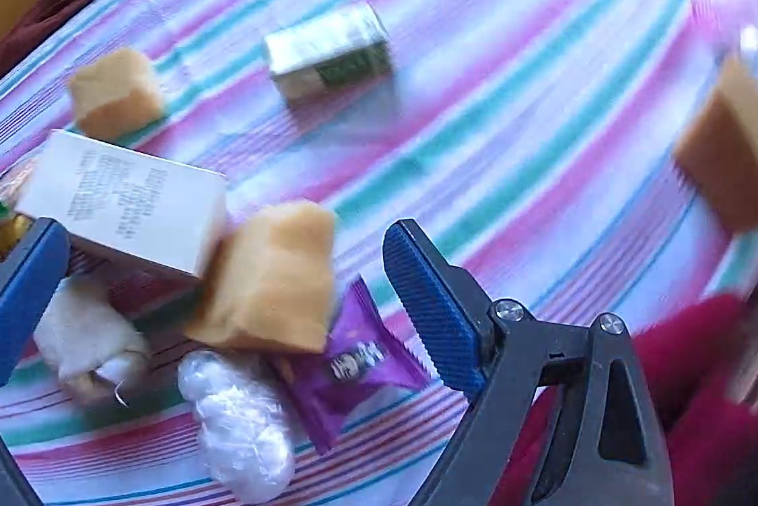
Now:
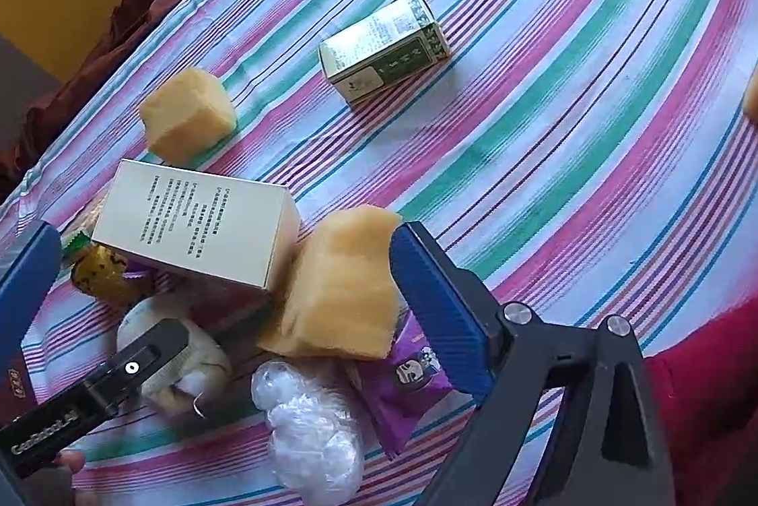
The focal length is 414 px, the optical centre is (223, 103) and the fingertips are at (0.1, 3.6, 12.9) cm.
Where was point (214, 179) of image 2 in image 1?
[150, 160]
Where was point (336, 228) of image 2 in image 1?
[276, 222]
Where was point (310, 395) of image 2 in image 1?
[241, 386]
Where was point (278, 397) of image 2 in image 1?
[207, 388]
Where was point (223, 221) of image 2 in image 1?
[158, 204]
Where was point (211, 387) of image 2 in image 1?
[132, 375]
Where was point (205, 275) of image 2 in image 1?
[135, 257]
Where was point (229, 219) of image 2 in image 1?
[164, 203]
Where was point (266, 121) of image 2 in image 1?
[198, 110]
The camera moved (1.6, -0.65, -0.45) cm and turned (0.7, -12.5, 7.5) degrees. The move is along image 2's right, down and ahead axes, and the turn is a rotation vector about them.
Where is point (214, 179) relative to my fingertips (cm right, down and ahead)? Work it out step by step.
In image 1: (150, 160)
Lens distortion: small
Without the rotation = (150, 160) rotated by (-0.7, 12.5, -7.5) degrees = (249, 168)
Disparity in x = 249 - 214 = 35 px
Pixels from centre = 249 - 223 = 26 px
Depth = (focal length * move right - pixels from centre * move ahead) / disparity = (414 * 1.6 - 26 * (-0.45)) / 35 = (662.4 - (-11.7)) / 35 = 674.1 / 35 = 19.3 cm
Right of the camera = (x - centre x) * depth / focal length = (214 - 223) * 19.3 / 414 = -0.4 cm
Down from the camera = (y - centre y) * depth / focal length = (179 - 103) * 19.3 / 414 = 3.5 cm
Offset = (right, down, depth) - fingertips = (-0.4, 3.5, 19.3) - (0.1, 3.6, 12.9) = (-0.5, -0.1, 6.4) cm
Would the fingertips close on that exact spot? no
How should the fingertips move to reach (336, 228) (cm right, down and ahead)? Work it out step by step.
In image 1: (276, 222)
Lens distortion: too large to triangulate
Estimated depth: about 15.3 cm
Right of the camera: about 4.4 cm
Down from the camera: about 4.9 cm
Offset = (right, down, depth) - fingertips = (4.4, 4.9, 15.3) - (0.1, 3.6, 12.9) = (4.3, 1.3, 2.4) cm
Would the fingertips close on that exact spot? no
